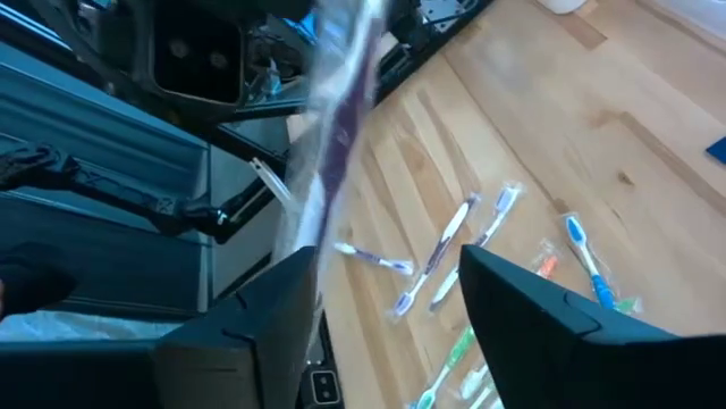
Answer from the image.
<question>How far to the left or right of where the gripper is pointing is the blue-and-white toothbrush near (x=511, y=192)? Tell me briefly.</question>
<answer>From here, 17.7 centimeters right.</answer>
<question>What's the camera's distance to the blue-and-white toothbrush near (x=511, y=192)? Answer in a sentence.</question>
<answer>The depth is 46.2 centimeters.</answer>
<question>Align with the handle near (x=604, y=294): left or right? Answer in a sentence.</question>
<answer>It's right for the handle near (x=604, y=294).</answer>
